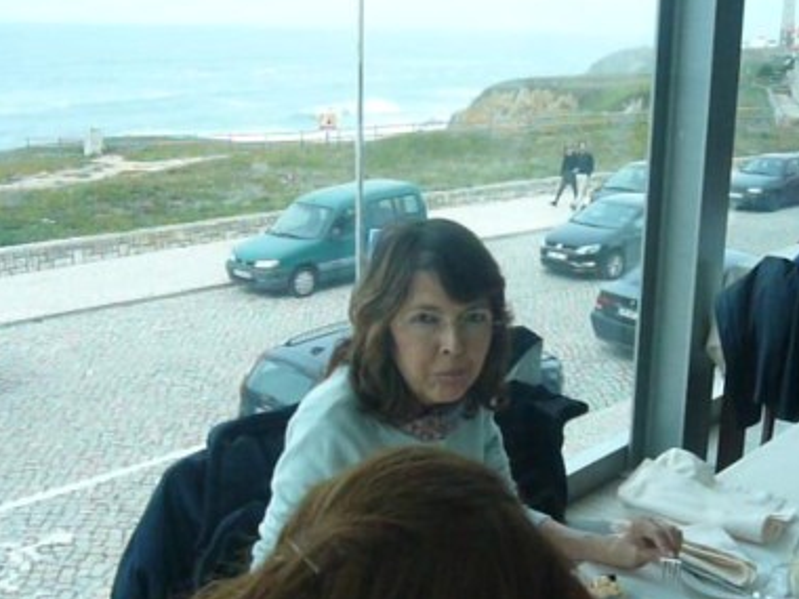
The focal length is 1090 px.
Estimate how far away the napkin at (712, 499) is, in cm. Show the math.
Edge pixels: (634, 470), (791, 522)
True size ≈ 27.2 cm
Size in pixels = √((791 − 634)² + (522 − 470)²) = 165 px
Distance from the camera = focal length × true size / size in pixels = 1090 × 27.2 / 165 = 179.7 cm
